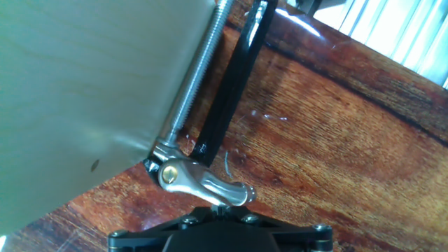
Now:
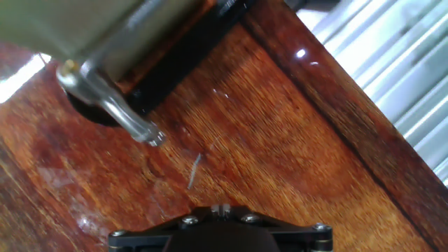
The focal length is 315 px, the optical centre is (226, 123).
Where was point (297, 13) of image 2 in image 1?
[314, 15]
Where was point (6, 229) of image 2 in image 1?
out of view
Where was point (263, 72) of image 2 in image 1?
[303, 82]
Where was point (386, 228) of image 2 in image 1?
out of view
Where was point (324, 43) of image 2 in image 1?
[351, 33]
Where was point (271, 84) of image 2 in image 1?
[315, 91]
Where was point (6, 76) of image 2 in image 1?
hidden
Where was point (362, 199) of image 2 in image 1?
[438, 166]
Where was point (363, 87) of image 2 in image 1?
[403, 61]
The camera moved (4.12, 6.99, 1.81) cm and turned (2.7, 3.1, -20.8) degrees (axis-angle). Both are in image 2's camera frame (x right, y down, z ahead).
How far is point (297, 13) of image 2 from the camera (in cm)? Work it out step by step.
Match in image 1: (314, 15)
Lens distortion: small
Corrected for the turn = (314, 15) rotated by (-2.7, -3.1, 20.8) degrees = (324, 67)
Parallax in y = 67 - 13 = 54 px
Pixels from centre = 67 - 123 = -56 px
Depth = (focal length * move down - pixels from centre * move ahead) / parallax = (315 * 6.99 - (-56) * 1.81) / 54 = (2201.85 - (-101.36)) / 54 = 2303.21 / 54 = 42.7 cm
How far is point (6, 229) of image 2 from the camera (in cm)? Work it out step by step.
Match in image 1: out of view, so can't triangulate
Depth: about 42.1 cm
